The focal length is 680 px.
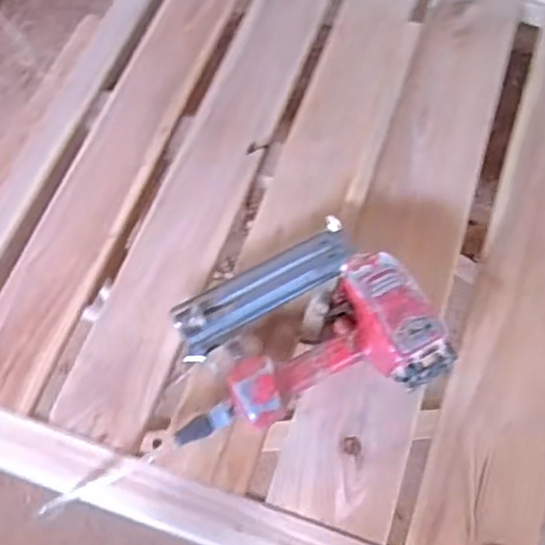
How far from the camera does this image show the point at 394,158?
92.5 cm

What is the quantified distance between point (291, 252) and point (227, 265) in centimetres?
9.1

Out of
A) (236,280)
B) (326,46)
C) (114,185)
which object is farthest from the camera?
(326,46)

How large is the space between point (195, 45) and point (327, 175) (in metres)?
0.293

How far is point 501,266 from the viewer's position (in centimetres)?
87.2

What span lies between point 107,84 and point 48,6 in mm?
989

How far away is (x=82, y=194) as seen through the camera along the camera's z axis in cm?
90.0

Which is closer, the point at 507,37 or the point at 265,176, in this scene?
the point at 265,176

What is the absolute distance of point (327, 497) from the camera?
0.757 meters

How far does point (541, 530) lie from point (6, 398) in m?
0.620

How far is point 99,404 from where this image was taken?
2.597 feet

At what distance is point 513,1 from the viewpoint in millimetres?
1062

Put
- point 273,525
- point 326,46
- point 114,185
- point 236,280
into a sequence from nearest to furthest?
point 273,525, point 236,280, point 114,185, point 326,46

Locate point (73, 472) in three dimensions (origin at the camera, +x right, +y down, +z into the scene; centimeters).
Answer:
(-22.0, 22.1, 75.9)

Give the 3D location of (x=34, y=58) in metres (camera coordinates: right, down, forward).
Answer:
(-0.597, -0.537, 1.695)

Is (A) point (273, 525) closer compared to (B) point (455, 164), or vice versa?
(A) point (273, 525)

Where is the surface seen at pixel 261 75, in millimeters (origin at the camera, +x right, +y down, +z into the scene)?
(-16, -287, 981)

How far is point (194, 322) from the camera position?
785 mm

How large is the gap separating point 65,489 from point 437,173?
0.606m

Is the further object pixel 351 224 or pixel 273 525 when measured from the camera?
pixel 351 224

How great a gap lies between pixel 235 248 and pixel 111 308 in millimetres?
173

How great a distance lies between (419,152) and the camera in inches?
36.54

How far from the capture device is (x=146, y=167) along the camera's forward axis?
92.4cm
